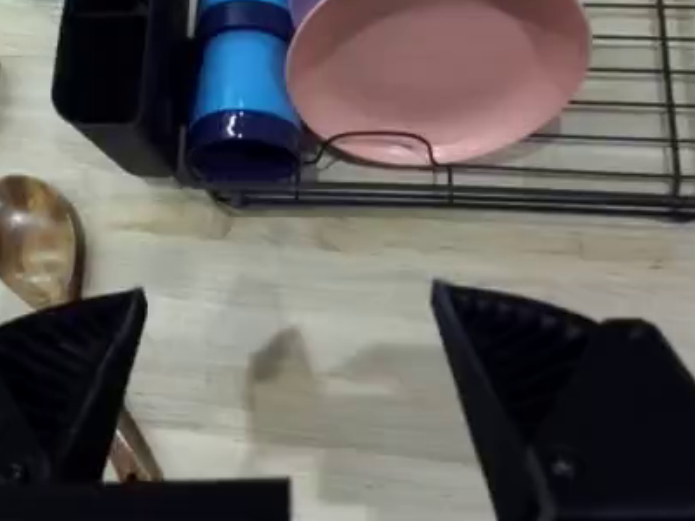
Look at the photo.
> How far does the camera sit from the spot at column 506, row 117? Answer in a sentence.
The z-distance from the camera to the spot at column 506, row 117 is 437 mm.
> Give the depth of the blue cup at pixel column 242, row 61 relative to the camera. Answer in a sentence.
The depth at the blue cup at pixel column 242, row 61 is 400 mm.
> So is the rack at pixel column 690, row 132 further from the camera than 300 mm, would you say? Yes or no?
yes
